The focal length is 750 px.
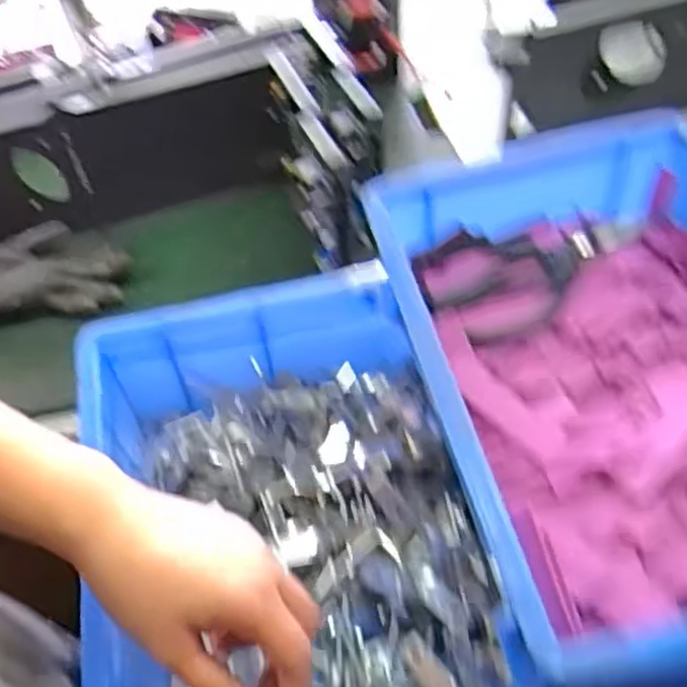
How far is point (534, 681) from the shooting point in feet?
1.11

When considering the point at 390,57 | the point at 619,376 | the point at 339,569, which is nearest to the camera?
the point at 619,376

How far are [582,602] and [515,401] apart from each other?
10.8 cm

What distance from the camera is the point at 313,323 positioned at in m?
0.52

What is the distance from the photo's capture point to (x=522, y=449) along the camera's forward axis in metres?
0.39

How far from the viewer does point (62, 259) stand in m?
0.71

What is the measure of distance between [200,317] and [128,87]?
0.28 metres

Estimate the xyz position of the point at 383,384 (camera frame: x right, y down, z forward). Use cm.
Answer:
(3.0, 3.1, 56.4)

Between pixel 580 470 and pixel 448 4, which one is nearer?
pixel 580 470

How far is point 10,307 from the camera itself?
68.4 cm

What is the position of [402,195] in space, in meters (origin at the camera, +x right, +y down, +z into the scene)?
(0.036, -0.091, 0.464)

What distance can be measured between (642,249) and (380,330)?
0.18 metres

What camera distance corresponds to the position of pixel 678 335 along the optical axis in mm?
425

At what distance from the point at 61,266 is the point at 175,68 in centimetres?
21.4

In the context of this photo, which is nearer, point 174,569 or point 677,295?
point 174,569

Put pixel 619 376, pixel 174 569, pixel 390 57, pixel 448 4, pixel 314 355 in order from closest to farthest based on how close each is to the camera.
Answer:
pixel 174 569
pixel 619 376
pixel 314 355
pixel 390 57
pixel 448 4

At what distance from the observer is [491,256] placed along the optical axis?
1.575 feet

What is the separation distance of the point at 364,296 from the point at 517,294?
10.6 cm

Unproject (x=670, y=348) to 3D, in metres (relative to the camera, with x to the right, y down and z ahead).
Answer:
(0.179, 0.003, 0.422)

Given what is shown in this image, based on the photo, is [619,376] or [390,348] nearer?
[619,376]

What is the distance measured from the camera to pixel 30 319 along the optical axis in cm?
68.4

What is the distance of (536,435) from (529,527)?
4.9 centimetres

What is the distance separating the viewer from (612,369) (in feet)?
1.38
